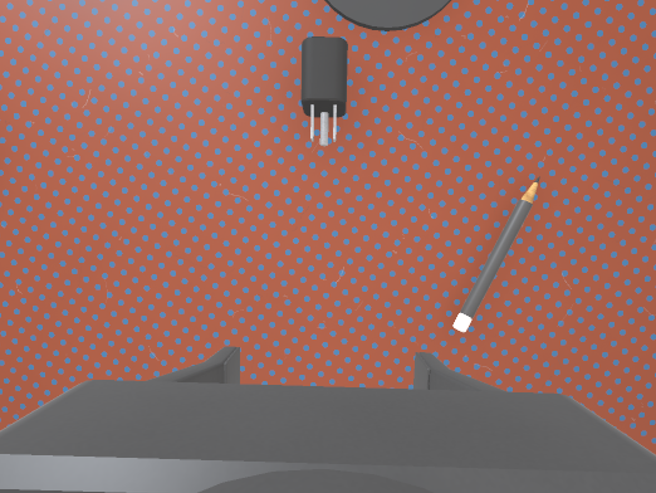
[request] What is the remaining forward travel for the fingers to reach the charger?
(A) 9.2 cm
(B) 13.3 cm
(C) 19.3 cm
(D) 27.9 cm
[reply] A
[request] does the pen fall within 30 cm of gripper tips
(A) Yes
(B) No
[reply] A
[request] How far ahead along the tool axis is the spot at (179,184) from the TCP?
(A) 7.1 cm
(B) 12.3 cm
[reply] B
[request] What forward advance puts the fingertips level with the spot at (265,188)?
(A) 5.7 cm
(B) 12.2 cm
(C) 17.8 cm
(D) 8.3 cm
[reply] B
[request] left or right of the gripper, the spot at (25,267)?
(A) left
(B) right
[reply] A
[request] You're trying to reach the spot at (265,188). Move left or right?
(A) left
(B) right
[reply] A
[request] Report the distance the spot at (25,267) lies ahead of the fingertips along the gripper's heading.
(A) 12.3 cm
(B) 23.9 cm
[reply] A
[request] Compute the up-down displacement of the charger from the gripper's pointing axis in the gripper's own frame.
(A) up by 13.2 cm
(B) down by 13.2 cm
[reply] A
